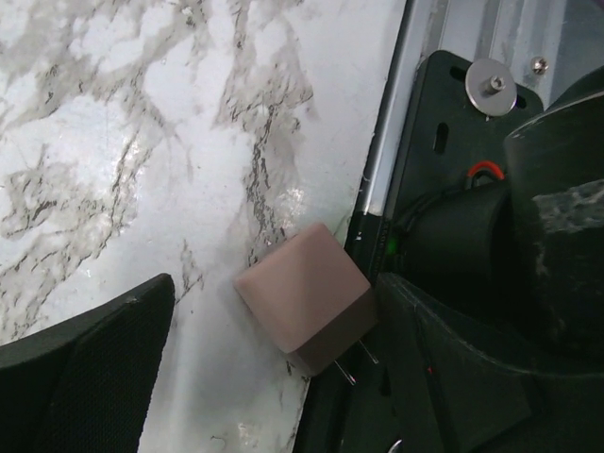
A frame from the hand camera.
[INFO] direct distance the point at 205,22–the point at 262,234 (cm): 9.4
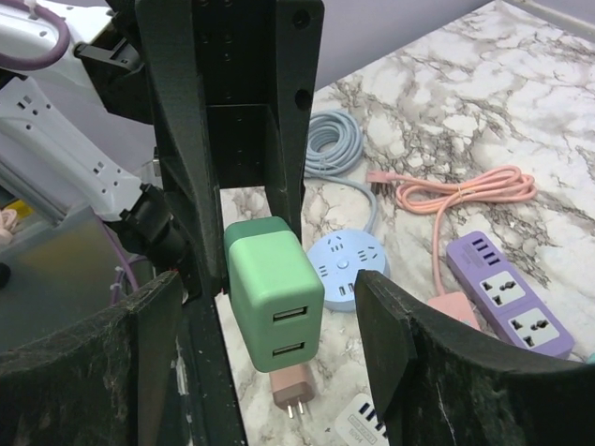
[INFO] direct distance the point at 225,263–the point at 548,216 (cm): 47.5
